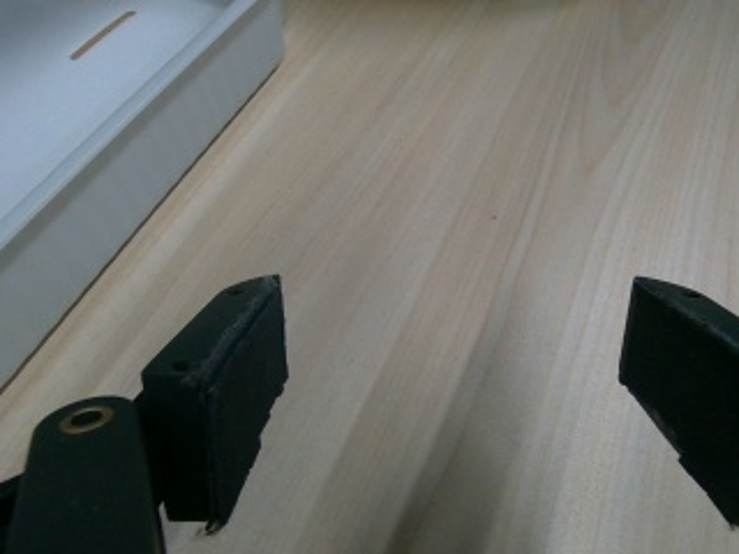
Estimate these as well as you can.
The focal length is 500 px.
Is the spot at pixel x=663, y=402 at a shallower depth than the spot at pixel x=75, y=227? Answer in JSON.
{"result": true}
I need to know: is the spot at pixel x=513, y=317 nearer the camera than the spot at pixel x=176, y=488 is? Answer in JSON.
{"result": false}
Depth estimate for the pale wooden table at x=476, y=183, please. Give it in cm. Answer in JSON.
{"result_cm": 17.8}
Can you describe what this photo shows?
A light wood-grain surface fills most of the view, with the two dark jaws of a gripper reaching in from the lower left and the right. A white, shallow tray or box with raised sides sits in the upper left corner. The surface between the jaws is empty.
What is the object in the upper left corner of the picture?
It is a white tray or box with raised sides.
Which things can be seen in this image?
There is a wood-grain surface, a white tray or box, and a pair of dark gripper jaws.
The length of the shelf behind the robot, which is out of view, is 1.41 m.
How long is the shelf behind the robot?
The shelf behind the robot is 1.41 m long.
